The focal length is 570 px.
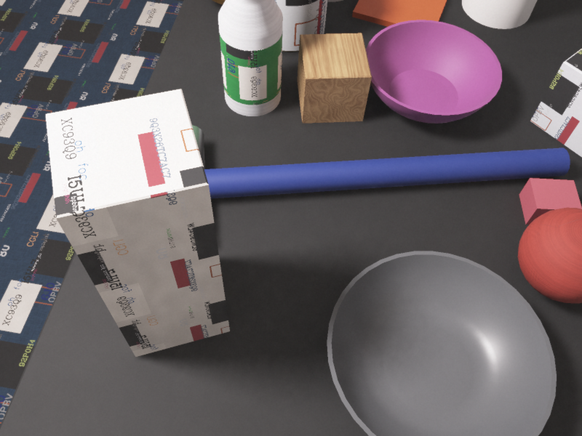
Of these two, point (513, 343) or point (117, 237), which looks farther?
point (513, 343)

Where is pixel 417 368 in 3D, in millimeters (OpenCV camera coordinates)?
(90, 107, 400)

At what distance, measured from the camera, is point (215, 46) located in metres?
0.58

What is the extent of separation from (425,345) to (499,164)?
0.17m

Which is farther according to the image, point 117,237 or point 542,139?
point 542,139

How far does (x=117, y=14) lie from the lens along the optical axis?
1926 mm

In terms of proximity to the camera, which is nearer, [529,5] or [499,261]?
[499,261]

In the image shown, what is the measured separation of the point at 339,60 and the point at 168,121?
252 mm

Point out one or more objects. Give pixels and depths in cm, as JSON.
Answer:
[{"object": "bowl", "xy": [432, 70], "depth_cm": 56.7}, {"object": "box", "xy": [140, 216], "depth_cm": 26.8}, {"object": "hammer", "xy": [382, 171], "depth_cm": 47.1}, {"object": "cube", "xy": [332, 78], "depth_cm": 48.3}]

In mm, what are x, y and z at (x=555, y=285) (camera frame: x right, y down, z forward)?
(187, 48, 401)

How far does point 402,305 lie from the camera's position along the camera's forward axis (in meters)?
0.42

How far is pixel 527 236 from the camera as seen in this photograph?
1.375ft

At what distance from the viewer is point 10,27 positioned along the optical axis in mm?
1870

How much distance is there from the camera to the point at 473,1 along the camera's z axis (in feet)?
2.00

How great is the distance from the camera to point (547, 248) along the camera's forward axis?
0.40m

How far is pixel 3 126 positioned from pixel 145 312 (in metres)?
1.52

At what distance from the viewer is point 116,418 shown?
379 millimetres

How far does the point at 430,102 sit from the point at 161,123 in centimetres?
33.5
